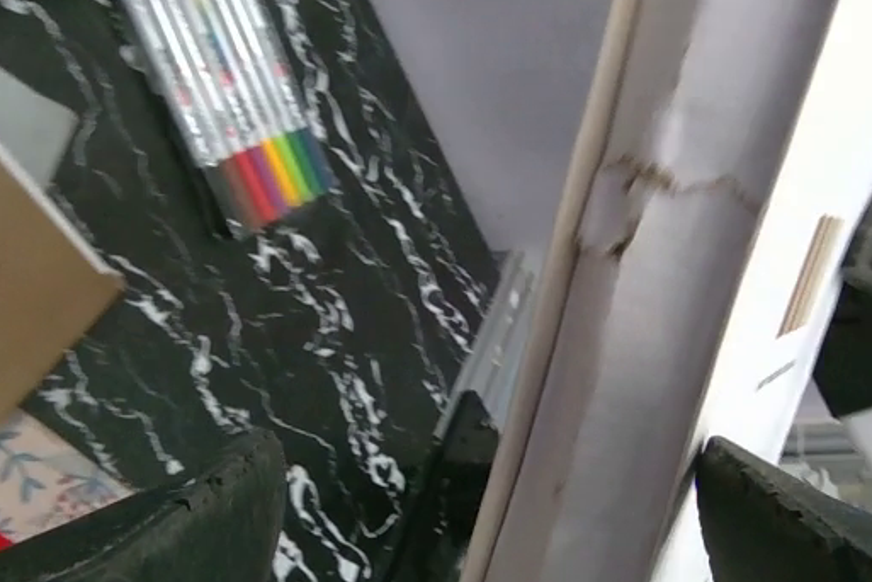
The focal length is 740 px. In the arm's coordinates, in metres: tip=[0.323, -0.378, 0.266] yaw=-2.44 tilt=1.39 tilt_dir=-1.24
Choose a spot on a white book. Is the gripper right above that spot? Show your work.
White book: at (769, 26)
Where the gripper would land: (486, 436)
Error right in the picture ≈ -0.028 m (measured parallel to the ground, though from here the point appears right of the landing spot)
Error up in the picture ≈ 0.055 m
Picture right, in the arm's axes = (cos(yaw), sin(yaw)) = (cos(-2.44), sin(-2.44)) = (-0.764, -0.645)
Picture up, in the arm's axes = (-sin(yaw), cos(yaw)) = (0.645, -0.764)
Move = error right × picture right + error up × picture up = -0.028 × (-0.764, -0.645) + 0.055 × (0.645, -0.764) = (0.057, -0.024) m
Target = tip + move = (0.323, -0.378) + (0.057, -0.024) = (0.380, -0.402) m
Length of the move = √(0.057² + (-0.024)²) = 0.062 m
Lined up (within 0.02 m)? 0.062 ≥ 0.02, so no
